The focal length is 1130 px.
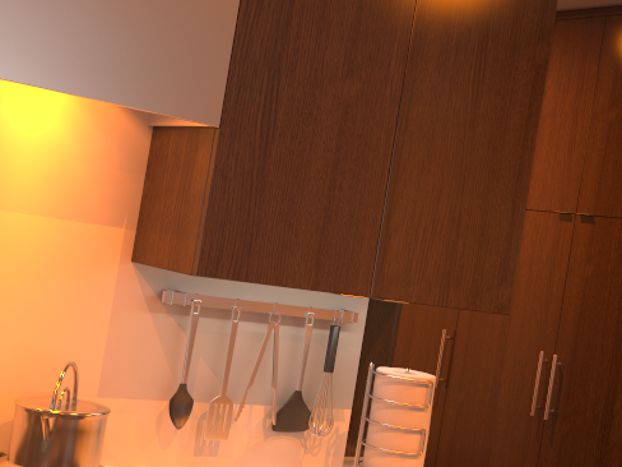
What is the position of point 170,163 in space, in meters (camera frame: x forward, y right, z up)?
(2.47, -0.30, 0.15)

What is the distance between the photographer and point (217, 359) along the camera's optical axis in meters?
2.71

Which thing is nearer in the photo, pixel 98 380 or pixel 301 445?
pixel 98 380

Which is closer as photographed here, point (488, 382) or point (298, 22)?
point (298, 22)

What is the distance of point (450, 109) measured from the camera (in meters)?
2.64

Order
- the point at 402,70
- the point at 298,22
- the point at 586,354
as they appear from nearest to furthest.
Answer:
the point at 298,22
the point at 402,70
the point at 586,354

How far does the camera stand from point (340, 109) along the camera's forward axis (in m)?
2.47

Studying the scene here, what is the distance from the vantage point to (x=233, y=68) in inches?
91.4

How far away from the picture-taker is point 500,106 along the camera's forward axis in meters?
2.73

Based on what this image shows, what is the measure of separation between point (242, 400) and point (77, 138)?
72cm

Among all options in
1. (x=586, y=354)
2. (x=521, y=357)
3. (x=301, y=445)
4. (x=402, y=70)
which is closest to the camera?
(x=402, y=70)

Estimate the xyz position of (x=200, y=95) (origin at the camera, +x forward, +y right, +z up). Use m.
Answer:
(2.28, -0.22, 0.28)

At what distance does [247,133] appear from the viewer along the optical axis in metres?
2.35

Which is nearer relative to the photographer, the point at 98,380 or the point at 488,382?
the point at 98,380

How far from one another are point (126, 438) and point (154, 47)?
0.91m

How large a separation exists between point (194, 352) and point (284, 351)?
25 centimetres

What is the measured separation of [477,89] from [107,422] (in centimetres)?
115

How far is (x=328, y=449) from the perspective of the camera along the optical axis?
2905 millimetres

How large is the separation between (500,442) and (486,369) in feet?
1.01

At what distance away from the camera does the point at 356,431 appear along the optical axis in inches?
122

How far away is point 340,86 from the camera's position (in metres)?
2.47

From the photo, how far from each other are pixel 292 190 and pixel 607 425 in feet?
7.11

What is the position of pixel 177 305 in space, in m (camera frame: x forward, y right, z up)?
(2.64, -0.30, -0.17)
